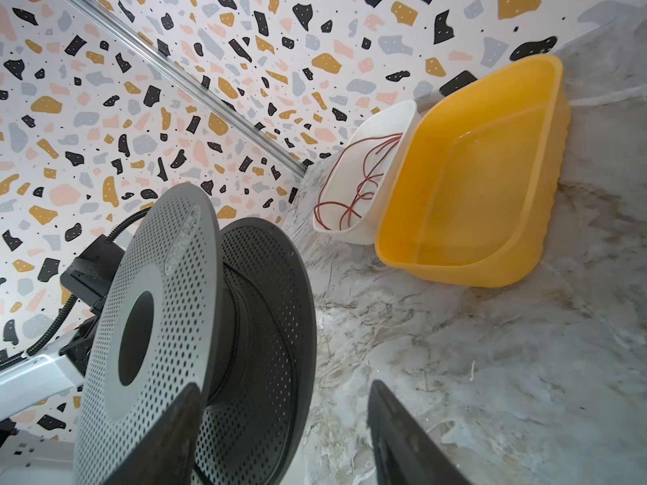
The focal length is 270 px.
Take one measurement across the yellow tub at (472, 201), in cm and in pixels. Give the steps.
Actual span ≈ 17.1 cm
Opposite edges: (408, 149), (556, 182)
Apparent span = √((556 − 408)² + (182 − 149)²) = 152 px
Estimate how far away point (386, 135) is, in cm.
54.2
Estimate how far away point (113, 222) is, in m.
0.73
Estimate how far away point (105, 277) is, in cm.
33.5
